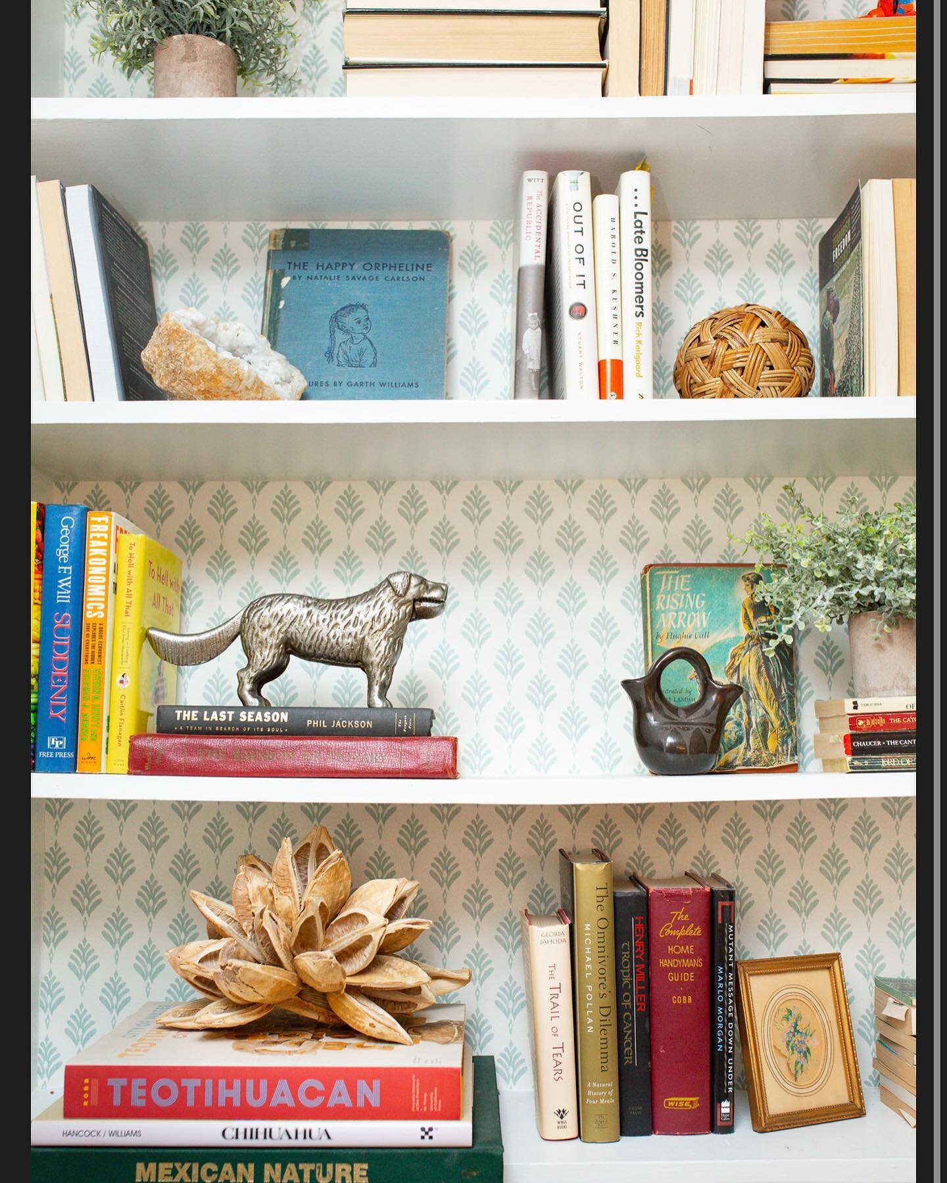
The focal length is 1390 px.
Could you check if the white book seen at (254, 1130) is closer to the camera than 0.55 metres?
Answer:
no
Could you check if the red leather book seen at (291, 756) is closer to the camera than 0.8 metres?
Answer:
no
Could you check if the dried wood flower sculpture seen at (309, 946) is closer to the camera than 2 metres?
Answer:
yes
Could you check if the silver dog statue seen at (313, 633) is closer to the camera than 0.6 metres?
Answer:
no
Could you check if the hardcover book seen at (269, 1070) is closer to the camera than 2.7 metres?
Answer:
yes
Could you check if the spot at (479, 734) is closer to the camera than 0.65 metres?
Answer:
no
